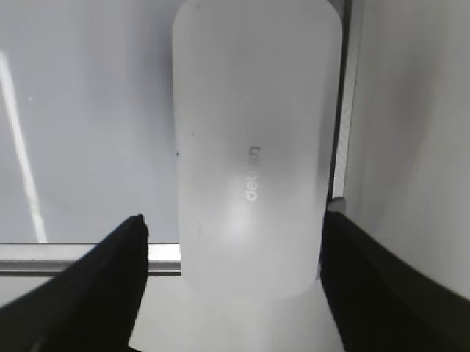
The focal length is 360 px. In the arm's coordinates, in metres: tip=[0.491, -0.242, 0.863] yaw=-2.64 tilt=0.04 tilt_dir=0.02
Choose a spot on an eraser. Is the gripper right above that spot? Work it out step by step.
Eraser: at (250, 147)
Spot straight below the gripper: (234, 186)
Error right in the picture: about 0.007 m
Error up in the picture: about 0.018 m
Picture right, in the arm's axes = (cos(yaw), sin(yaw)) = (cos(-2.64), sin(-2.64)) = (-0.877, -0.481)
Picture up, in the arm's axes = (-sin(yaw), cos(yaw)) = (0.481, -0.877)
Move = error right * picture right + error up * picture up = 0.007 * (-0.877, -0.481) + 0.018 * (0.481, -0.877) = (0.003, -0.019) m
New position = tip + move = (0.491, -0.242) + (0.003, -0.019) = (0.494, -0.261) m
Distance to move = sqrt(0.003^2 + (-0.019)^2) = 0.019 m
Lined up (within 0.02 m)? 0.019 < 0.02, so yes
